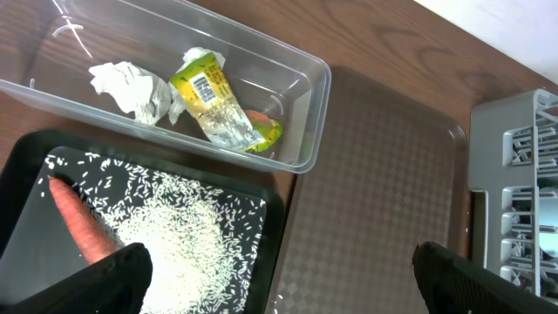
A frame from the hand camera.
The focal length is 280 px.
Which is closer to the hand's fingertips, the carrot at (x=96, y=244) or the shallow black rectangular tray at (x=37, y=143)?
The carrot.
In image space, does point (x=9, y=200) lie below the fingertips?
No.
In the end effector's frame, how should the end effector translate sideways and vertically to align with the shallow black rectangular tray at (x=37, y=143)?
Left 25.4 cm, down 4.3 cm.
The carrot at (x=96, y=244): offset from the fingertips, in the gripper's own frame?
Left 18.5 cm, down 13.0 cm, forward 14.3 cm.
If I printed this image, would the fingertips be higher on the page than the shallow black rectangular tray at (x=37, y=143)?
No.
